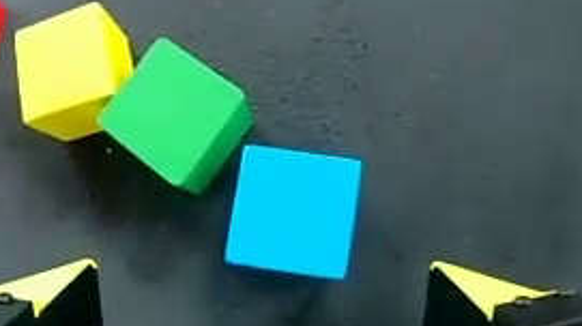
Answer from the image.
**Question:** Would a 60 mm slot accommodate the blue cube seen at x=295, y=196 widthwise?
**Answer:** Yes

